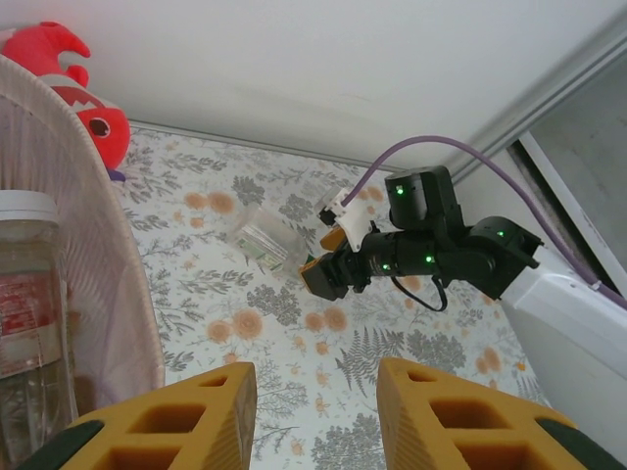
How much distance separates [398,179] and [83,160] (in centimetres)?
32.5

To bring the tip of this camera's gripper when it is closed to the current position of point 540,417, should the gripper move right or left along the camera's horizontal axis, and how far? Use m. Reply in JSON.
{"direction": "right", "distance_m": 0.036}

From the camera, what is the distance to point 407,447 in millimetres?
68

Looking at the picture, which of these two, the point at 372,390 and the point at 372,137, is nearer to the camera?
the point at 372,390

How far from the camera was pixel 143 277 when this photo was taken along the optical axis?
16.5 centimetres

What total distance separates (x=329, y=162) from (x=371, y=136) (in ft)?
0.44

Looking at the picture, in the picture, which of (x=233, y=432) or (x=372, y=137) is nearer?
(x=233, y=432)

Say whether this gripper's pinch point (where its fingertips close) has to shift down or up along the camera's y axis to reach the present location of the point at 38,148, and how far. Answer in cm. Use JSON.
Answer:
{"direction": "up", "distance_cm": 8.2}

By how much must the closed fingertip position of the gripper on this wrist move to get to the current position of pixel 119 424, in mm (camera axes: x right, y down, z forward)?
(-33, -3, -30)

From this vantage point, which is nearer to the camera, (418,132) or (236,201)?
(236,201)

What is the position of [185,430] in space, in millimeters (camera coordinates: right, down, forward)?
(-24, 37, 73)

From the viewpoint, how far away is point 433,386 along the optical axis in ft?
0.24

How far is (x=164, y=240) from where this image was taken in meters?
0.51

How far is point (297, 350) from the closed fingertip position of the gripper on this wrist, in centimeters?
45.8

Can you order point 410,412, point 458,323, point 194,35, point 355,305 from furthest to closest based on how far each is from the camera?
point 458,323
point 355,305
point 194,35
point 410,412

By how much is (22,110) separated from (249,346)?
374 mm

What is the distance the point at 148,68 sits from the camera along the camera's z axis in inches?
22.31

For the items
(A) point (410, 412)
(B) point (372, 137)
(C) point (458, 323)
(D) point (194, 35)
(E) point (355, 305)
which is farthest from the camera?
(B) point (372, 137)

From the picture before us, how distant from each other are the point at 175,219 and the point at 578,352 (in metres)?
0.88

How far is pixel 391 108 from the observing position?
0.79 metres

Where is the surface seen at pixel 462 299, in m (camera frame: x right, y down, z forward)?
(0.318, 0.132, 0.796)

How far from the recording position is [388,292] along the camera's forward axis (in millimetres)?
691

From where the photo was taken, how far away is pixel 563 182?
86.3 cm

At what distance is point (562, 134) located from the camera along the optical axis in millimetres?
864

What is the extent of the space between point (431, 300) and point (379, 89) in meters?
0.42

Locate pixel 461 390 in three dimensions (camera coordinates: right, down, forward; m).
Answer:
(0.029, 0.029, 0.073)

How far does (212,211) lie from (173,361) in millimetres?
227
